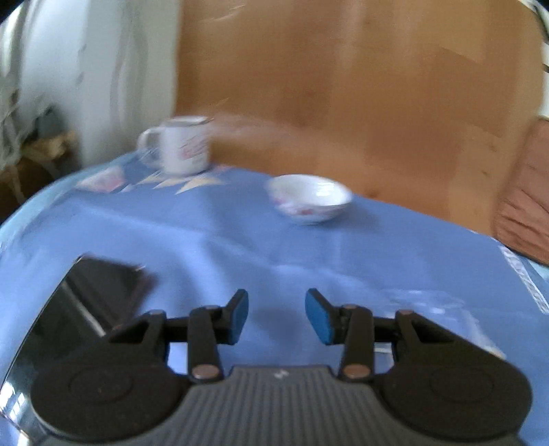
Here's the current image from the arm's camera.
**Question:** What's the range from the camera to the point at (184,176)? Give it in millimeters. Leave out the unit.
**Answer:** 365

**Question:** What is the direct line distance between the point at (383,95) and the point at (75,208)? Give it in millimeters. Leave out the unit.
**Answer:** 496

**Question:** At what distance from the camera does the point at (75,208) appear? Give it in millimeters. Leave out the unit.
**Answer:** 237

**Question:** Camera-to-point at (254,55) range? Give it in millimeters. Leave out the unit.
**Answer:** 379

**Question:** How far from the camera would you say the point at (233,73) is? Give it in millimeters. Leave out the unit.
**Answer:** 406

